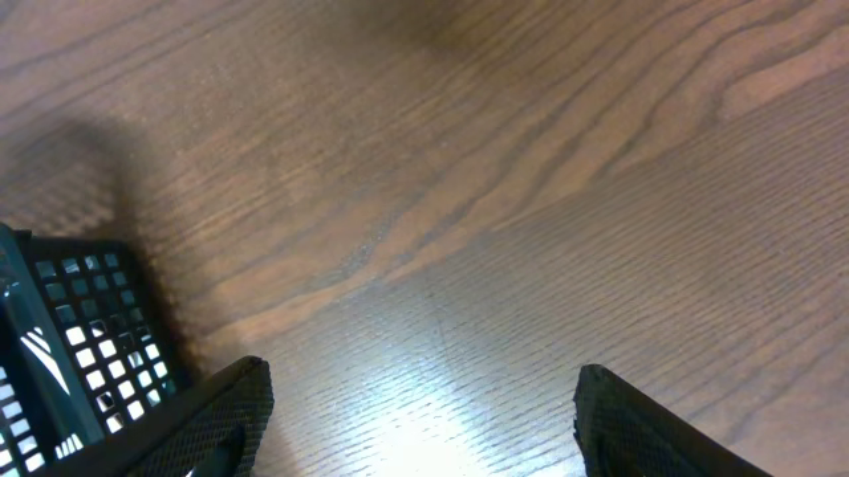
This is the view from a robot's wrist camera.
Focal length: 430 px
How far must I translate sideways so my jaws align with the black basket at (93, 370)? Report lengths in centimeters. Round it.
Left: 16 centimeters.
Tell me whether the jaws would still fall short of the black basket at (93, 370) once pushed 20 centimeters along their axis.
No.
